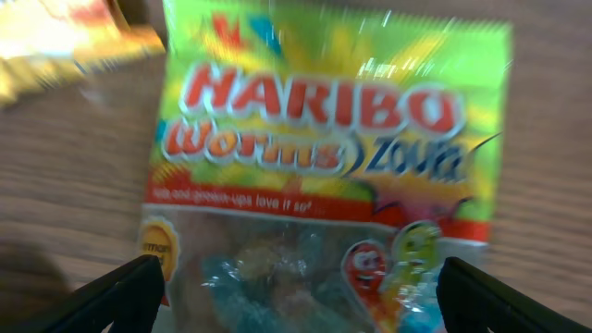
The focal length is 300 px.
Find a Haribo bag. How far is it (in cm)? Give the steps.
Position in the image: (326, 155)
Endpoints: (150, 159), (494, 190)
Span in the image = √((494 - 150)² + (190 - 159)²) = 345 px
Actual span ≈ 13.3 cm
Depth = focal length · actual span / span in the image = 300 · 13.3 / 345 = 11.6 cm
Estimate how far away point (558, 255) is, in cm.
12.8
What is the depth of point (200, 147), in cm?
11.0
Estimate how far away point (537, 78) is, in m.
0.143
